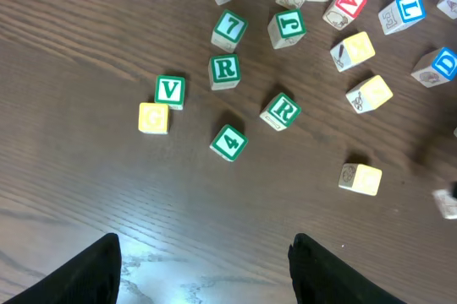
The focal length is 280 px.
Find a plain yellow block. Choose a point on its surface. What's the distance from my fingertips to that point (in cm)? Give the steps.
Where the fingertips would meet: pixel (200, 249), depth ~ 9.5 cm
Plain yellow block: pixel (153, 111), depth ~ 29.3 cm
Ahead = object depth - fingertip depth = 29.3 - 9.5 = 19.8 cm
Right of the fingertips ~ -5.2 cm
Down from the fingertips ~ -7.8 cm
Distance = sqrt(ahead**2 + right**2 + down**2) = sqrt(19.8**2 + (-5.2)**2 + (-7.8)**2) = 21.9 cm
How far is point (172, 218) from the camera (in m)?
0.322
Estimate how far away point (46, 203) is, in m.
0.314
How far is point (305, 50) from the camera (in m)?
0.337
